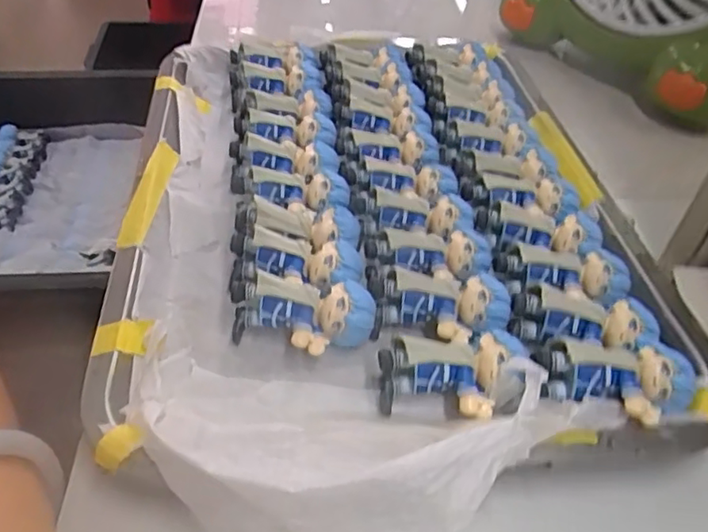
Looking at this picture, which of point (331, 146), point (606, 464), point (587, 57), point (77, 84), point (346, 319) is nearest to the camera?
point (606, 464)

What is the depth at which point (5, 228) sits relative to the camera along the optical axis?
0.701m

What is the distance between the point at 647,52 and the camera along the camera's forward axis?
446 millimetres

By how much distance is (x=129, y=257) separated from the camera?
28.5 cm

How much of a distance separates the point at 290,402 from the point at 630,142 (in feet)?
1.097

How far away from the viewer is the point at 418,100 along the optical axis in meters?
0.392

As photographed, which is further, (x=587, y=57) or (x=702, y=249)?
(x=587, y=57)

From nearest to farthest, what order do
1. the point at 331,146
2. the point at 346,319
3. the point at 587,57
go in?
the point at 346,319 → the point at 331,146 → the point at 587,57

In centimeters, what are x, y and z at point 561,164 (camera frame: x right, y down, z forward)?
(11.7, -5.7, 34.8)

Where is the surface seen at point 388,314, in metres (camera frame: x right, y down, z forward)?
(0.016, 0.022, 0.279)

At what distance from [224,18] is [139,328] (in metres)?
0.587

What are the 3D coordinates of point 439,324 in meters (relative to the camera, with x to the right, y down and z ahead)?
(0.036, 0.025, 0.260)

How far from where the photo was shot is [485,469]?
0.196m

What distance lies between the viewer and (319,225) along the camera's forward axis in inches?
11.90

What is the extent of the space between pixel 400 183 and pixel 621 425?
0.164 metres

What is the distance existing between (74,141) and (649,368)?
81.1 centimetres

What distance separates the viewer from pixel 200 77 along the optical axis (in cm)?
42.3

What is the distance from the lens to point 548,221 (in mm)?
308

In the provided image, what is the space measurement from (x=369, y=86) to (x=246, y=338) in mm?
203

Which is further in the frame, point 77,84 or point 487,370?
point 77,84

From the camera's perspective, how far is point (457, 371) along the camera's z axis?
0.244 m

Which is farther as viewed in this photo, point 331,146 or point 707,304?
point 331,146

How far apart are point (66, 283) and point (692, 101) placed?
1.669 ft
